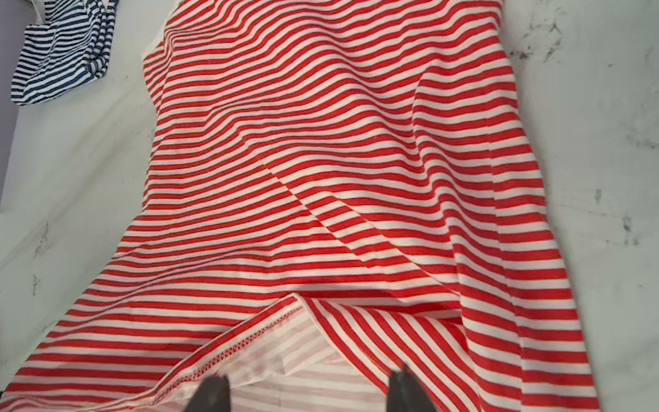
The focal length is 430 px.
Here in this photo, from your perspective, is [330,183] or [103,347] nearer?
[330,183]

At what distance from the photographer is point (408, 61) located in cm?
29.7

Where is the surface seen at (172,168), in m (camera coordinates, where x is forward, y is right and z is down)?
(0.410, -0.156, -0.036)

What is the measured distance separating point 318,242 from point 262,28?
0.625 ft

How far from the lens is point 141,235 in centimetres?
40.8

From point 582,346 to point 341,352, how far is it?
129 millimetres

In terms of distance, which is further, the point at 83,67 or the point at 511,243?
the point at 83,67

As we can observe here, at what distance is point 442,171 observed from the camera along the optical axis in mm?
263

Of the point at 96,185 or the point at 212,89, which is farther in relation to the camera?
the point at 96,185

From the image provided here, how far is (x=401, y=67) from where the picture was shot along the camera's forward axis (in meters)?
0.30

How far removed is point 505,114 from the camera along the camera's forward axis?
0.838 feet

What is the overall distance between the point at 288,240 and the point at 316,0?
0.19 meters

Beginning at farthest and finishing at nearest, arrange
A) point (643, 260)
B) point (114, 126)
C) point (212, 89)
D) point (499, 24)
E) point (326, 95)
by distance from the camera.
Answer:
point (114, 126) → point (212, 89) → point (326, 95) → point (499, 24) → point (643, 260)

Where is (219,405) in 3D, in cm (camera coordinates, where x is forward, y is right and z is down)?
(9.1, -2.3, 3.8)

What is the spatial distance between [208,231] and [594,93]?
293 mm

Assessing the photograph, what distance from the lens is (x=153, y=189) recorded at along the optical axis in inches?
16.50

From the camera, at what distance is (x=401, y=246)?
0.27 metres

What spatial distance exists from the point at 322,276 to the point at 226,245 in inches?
3.87

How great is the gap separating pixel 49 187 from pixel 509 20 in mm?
601

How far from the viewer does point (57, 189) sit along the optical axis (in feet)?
1.85

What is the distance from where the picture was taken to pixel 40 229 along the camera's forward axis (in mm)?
571

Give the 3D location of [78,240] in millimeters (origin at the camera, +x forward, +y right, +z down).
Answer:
(510, -308, 37)

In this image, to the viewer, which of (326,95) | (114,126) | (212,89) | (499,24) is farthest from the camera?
(114,126)
